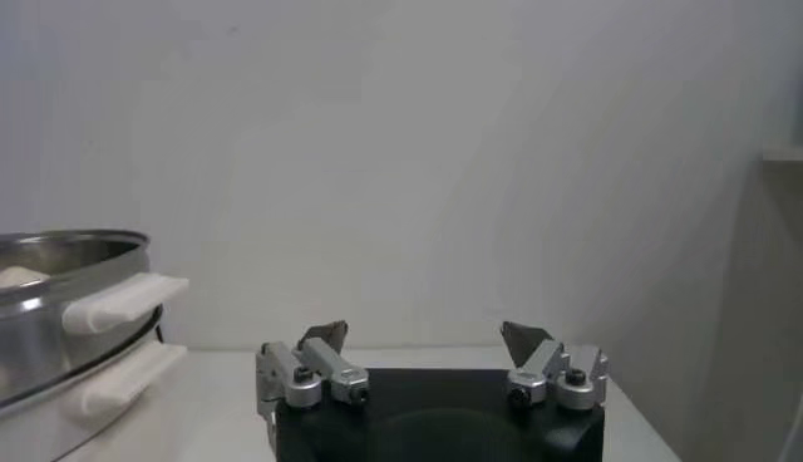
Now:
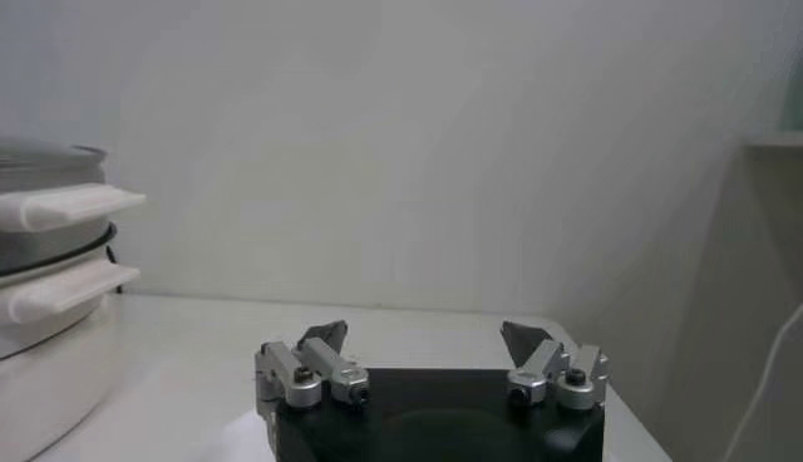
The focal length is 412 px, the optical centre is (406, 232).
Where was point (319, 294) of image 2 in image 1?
[350, 338]
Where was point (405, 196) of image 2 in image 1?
[425, 239]
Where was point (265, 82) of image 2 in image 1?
[284, 144]
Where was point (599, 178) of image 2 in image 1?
[613, 206]
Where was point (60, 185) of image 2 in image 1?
[116, 282]
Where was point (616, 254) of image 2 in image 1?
[638, 277]
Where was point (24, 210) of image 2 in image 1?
[91, 316]
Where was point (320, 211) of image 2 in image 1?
[345, 260]
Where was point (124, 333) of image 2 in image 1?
[172, 394]
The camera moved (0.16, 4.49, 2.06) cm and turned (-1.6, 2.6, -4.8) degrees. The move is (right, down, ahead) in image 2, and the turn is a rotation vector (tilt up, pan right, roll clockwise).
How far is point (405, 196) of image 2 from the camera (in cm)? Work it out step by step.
Same point in image 1: (425, 239)
Lens distortion: small
Corrected for the turn = (425, 239) rotated by (1.6, -2.6, 4.8) degrees = (406, 228)
Disparity in y = 228 − 196 = 32 px
Pixels from centre = 228 − 232 = -4 px
Depth = (focal length × move down − pixels from centre × move ahead) / disparity = (412 × 4.49 − (-4) × 2.06) / 32 = (1849.88 − (-8.24)) / 32 = 1858.12 / 32 = 58.1 cm
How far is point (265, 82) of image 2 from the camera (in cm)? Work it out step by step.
Same point in image 1: (284, 144)
Lens distortion: small
Corrected for the turn = (284, 144) rotated by (1.6, -2.6, 4.8) degrees = (271, 120)
Disparity in y = 120 − 82 = 38 px
Pixels from centre = 120 − 232 = -112 px
Depth = (focal length × move down − pixels from centre × move ahead) / disparity = (412 × 4.49 − (-112) × 2.06) / 38 = (1849.88 − (-230.72)) / 38 = 2080.6 / 38 = 54.8 cm
